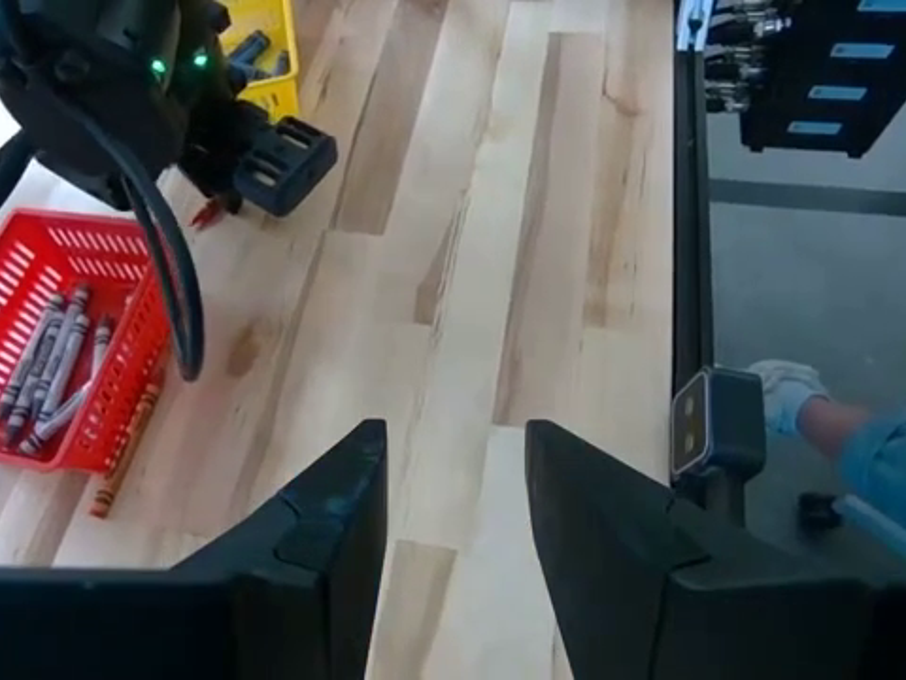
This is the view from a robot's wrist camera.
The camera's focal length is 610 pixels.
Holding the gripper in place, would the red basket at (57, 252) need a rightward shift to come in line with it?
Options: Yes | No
Yes
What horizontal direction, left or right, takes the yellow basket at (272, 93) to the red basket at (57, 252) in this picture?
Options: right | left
left
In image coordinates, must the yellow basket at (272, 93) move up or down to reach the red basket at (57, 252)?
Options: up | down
down
